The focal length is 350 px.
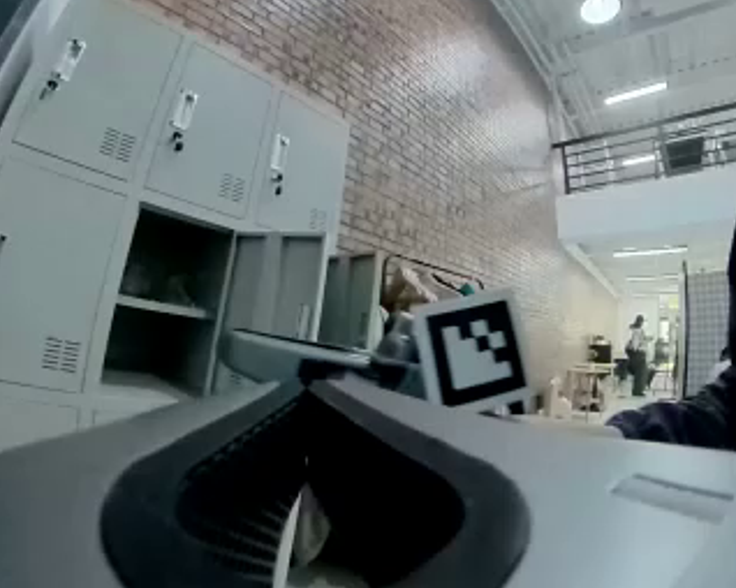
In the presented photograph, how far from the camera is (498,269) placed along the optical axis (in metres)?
3.13

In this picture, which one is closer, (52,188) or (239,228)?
(52,188)

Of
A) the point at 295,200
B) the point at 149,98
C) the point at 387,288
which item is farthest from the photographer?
the point at 387,288

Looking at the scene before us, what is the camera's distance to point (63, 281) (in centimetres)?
53.0

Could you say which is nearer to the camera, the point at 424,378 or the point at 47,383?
the point at 424,378

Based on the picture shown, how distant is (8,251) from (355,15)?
2220 mm

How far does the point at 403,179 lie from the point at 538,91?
4671mm

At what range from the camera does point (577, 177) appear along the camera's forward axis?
479.4 cm

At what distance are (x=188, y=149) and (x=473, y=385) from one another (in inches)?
31.19

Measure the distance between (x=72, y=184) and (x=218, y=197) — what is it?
0.34 meters

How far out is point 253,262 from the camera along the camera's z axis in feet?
2.58

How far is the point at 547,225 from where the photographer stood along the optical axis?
4.50 meters

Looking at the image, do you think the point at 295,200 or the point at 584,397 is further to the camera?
the point at 584,397

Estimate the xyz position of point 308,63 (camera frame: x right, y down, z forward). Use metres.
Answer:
(-0.271, -1.153, 1.488)

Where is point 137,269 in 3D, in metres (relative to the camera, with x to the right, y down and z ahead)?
(-0.634, -0.045, 0.845)

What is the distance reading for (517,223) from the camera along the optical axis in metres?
3.55

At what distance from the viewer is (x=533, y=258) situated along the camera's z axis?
3.93 meters

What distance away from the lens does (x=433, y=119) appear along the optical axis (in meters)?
2.36

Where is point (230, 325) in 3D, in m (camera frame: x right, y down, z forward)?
(-0.321, 0.082, 0.793)

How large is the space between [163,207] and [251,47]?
3.502 feet

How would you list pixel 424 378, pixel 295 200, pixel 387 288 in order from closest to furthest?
pixel 424 378
pixel 295 200
pixel 387 288

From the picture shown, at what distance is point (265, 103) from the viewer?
0.84 metres

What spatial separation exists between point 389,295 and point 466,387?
5.009 feet
